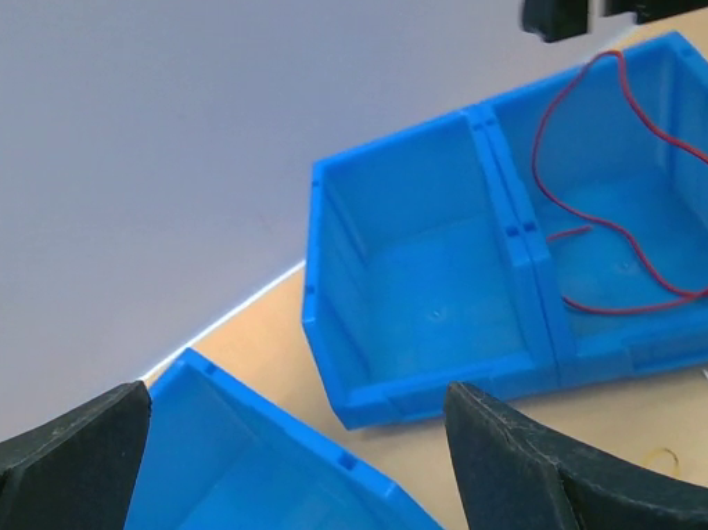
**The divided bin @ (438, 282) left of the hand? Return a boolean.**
False

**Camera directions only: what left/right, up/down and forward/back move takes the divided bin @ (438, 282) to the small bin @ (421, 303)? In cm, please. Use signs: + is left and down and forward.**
[1.7, 1.9, -0.7]

